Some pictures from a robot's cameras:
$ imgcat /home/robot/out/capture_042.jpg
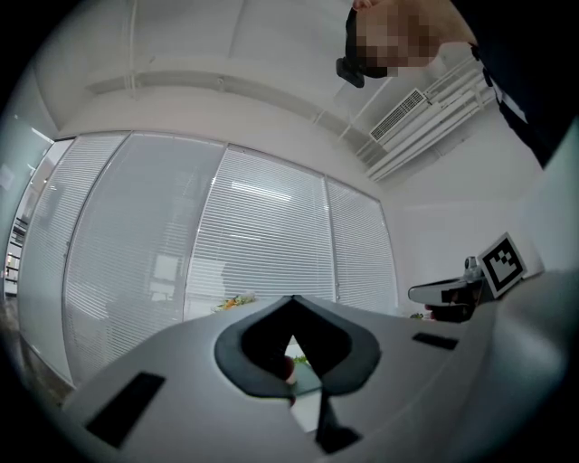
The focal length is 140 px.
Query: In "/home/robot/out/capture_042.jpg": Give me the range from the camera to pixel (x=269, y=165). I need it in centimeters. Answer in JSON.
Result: {"estimate_cm": 118}
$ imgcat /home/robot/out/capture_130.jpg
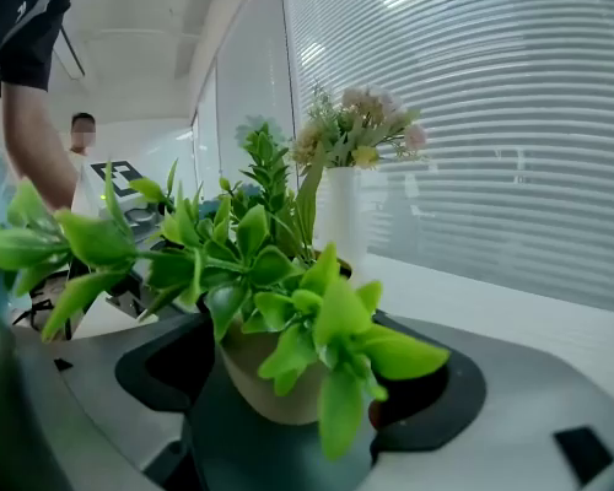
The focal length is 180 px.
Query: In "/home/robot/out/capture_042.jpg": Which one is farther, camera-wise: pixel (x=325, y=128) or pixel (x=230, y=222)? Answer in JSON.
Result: {"estimate": "pixel (x=325, y=128)"}
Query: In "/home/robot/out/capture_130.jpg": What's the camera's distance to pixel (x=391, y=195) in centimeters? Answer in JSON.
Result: {"estimate_cm": 43}
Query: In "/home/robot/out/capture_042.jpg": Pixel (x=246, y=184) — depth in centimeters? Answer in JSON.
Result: {"estimate_cm": 102}
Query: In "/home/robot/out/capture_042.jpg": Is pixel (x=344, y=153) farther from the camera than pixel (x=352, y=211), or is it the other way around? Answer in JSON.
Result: {"estimate": "pixel (x=344, y=153)"}
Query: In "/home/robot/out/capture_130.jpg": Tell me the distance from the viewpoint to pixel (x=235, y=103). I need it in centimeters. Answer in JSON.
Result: {"estimate_cm": 97}
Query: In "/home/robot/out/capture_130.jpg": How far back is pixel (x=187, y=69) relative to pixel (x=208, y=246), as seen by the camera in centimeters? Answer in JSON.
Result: {"estimate_cm": 208}
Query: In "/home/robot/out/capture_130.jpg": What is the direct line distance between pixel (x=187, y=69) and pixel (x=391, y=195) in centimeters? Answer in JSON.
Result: {"estimate_cm": 439}
